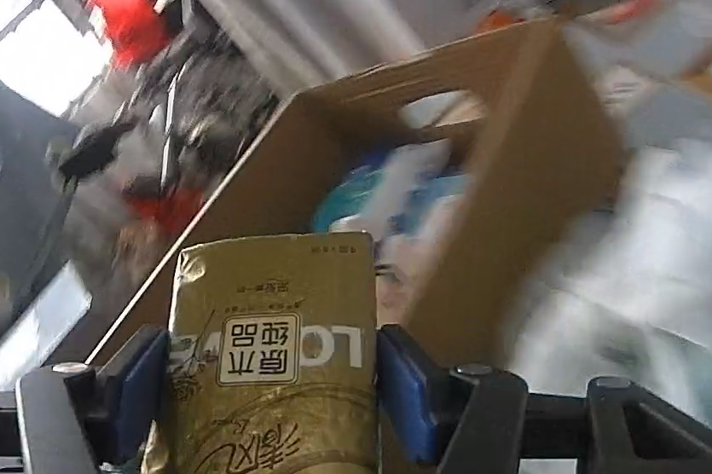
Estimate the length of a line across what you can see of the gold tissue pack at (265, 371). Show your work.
Actual span ≈ 3.9 cm
Endpoints: (168, 374), (373, 369)
Span in the image = √((373 − 168)² + (374 − 369)²) = 205 px
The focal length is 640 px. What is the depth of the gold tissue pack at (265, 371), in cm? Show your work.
Depth = focal length × actual span / span in the image = 640 × 3.9 / 205 = 12.2 cm
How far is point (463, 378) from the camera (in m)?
0.093
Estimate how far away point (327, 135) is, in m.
0.600
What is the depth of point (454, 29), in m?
1.827
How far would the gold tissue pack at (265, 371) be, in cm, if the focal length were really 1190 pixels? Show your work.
Depth = focal length × actual span / span in the image = 1190 × 3.9 / 205 = 22.6 cm
